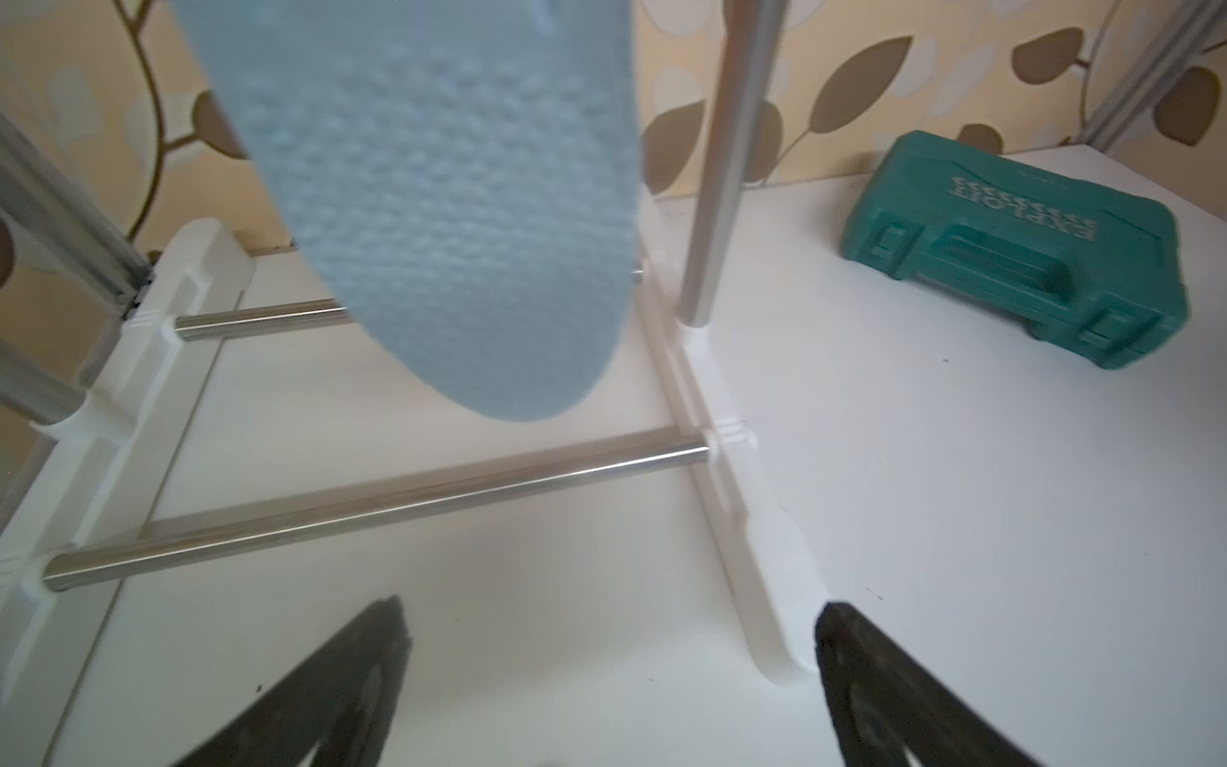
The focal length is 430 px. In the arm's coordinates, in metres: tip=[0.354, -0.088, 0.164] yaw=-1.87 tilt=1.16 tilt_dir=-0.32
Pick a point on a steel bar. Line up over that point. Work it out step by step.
Steel bar: at (163, 550)
Spot straight below the gripper: (603, 700)
Offset right in the image ~ -0.239 m
Offset up in the image ~ 0.061 m
Image right, in the arm's axes = (cos(yaw), sin(yaw)) = (cos(-1.87), sin(-1.87)) = (-0.295, -0.956)
Image up, in the arm's axes = (-sin(yaw), cos(yaw)) = (0.956, -0.295)
Move = offset right * image right + offset up * image up = -0.239 * (-0.295, -0.956) + 0.061 * (0.956, -0.295) = (0.129, 0.210) m
Goal = tip + move = (0.354, -0.088) + (0.129, 0.210) = (0.483, 0.122) m
Length of the move = sqrt(0.129**2 + 0.210**2) = 0.246 m
Lined up before the move (within 0.02 m)? 0.246 >= 0.02, so no
